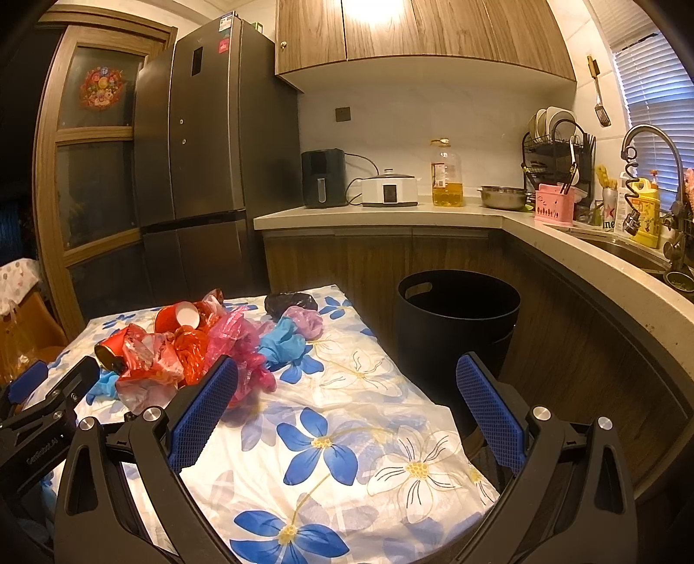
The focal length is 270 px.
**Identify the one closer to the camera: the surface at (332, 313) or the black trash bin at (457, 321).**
Comparing how far the surface at (332, 313) and the black trash bin at (457, 321) are from the camera, the nearer is the black trash bin at (457, 321).

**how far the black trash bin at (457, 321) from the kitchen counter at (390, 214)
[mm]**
From the black trash bin at (457, 321) to the kitchen counter at (390, 214) it is 662 millimeters.

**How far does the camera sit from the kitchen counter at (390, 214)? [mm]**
The distance between the lens and the kitchen counter at (390, 214) is 929 millimeters.

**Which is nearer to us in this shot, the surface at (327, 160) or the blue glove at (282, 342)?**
Of the surface at (327, 160) and the blue glove at (282, 342), the camera is closer to the blue glove at (282, 342).

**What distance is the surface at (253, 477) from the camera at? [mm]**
In this image, the depth of the surface at (253, 477) is roughly 211 millimeters.

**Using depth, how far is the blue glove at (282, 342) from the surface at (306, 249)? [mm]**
distance from the blue glove at (282, 342) to the surface at (306, 249) is roughly 732 millimeters

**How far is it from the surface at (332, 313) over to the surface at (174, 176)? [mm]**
From the surface at (332, 313) to the surface at (174, 176) it is 979 millimeters.

